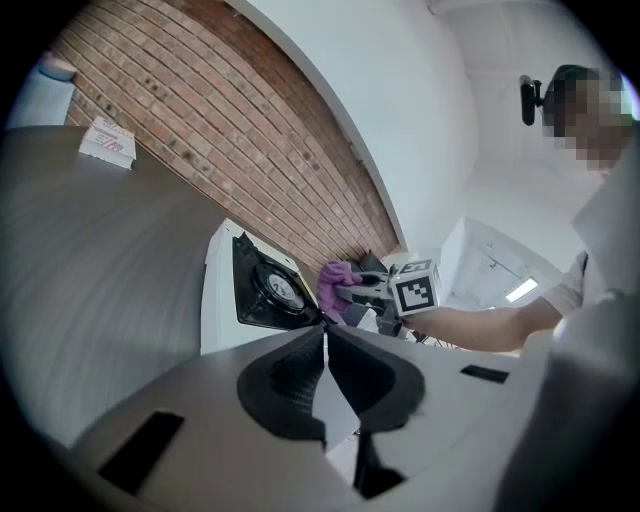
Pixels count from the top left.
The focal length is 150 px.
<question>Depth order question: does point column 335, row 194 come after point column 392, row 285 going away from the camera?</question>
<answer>yes</answer>
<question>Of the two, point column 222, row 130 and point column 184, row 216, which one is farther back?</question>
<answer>Point column 222, row 130, I'd say.</answer>
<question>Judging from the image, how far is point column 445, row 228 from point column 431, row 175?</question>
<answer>Somewhere around 541 millimetres.</answer>
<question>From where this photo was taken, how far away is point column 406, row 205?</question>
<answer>Point column 406, row 205 sits about 954 millimetres away.</answer>
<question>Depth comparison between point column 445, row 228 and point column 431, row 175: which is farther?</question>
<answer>That would be point column 445, row 228.</answer>
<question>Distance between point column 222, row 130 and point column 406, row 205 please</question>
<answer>About 1131 millimetres apart.</answer>
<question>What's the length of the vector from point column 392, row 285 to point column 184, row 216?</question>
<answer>Close to 522 millimetres.</answer>
